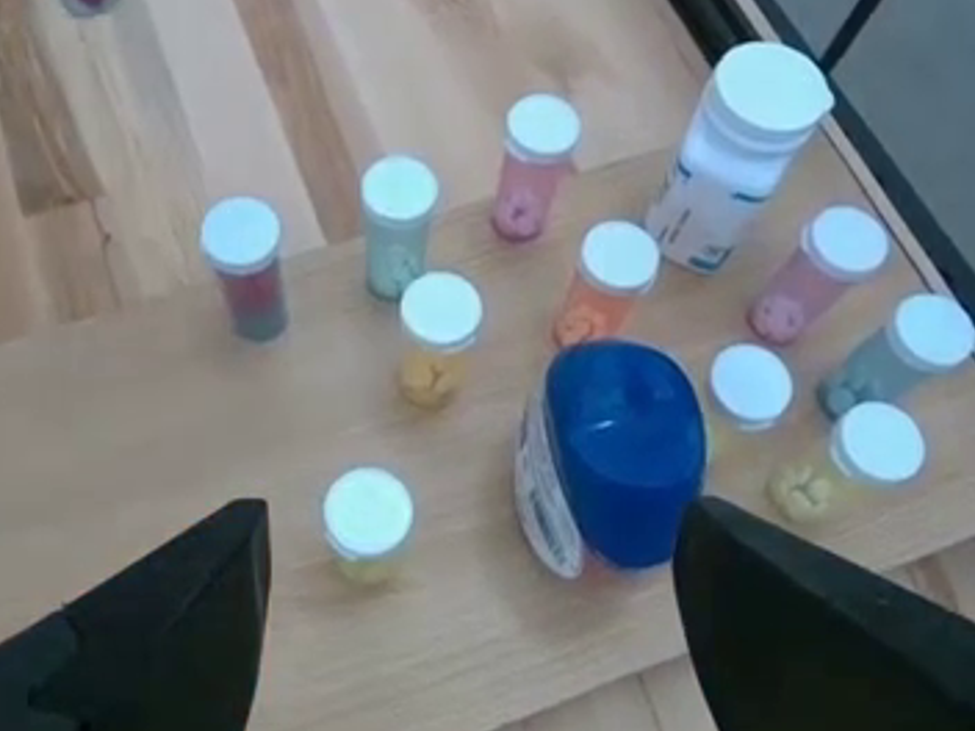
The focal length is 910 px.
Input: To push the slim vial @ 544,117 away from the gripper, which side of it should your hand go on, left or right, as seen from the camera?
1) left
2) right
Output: 1
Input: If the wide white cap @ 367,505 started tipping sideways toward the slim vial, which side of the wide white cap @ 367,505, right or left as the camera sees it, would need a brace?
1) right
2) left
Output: 1
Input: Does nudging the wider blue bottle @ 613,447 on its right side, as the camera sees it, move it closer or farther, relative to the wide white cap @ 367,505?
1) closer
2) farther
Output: 1
